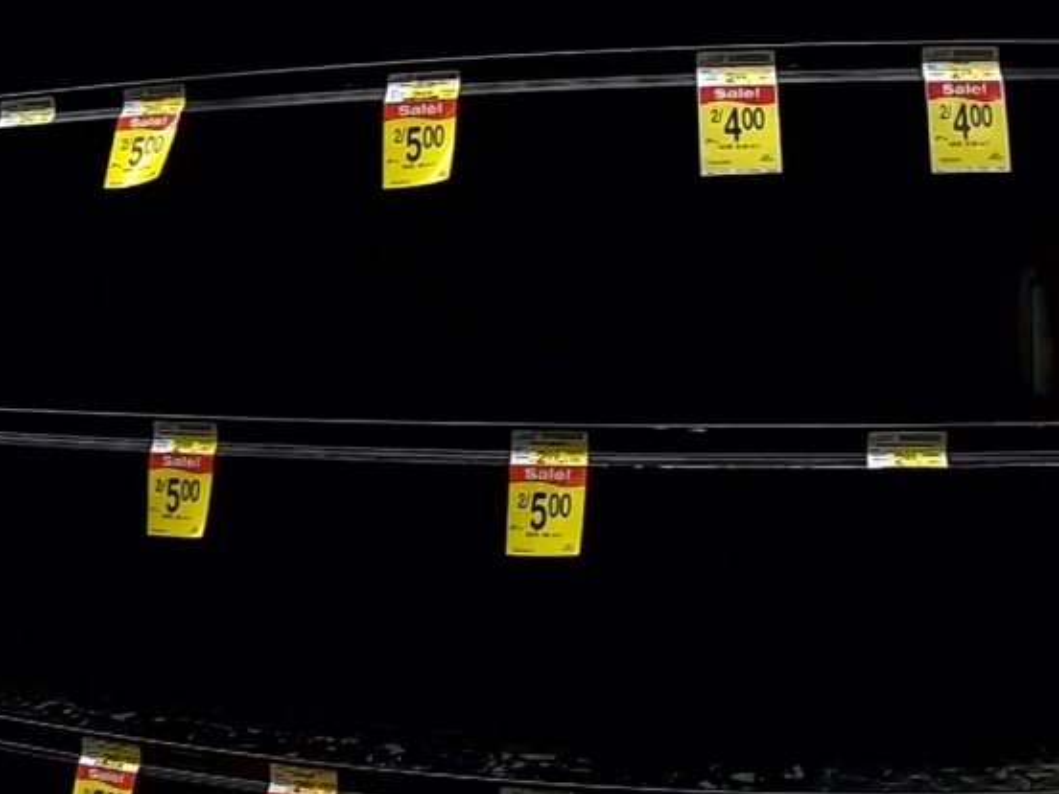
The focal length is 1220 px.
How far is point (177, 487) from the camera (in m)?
1.442
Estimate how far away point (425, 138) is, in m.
1.363
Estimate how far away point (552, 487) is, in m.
1.308
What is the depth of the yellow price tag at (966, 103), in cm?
130.4
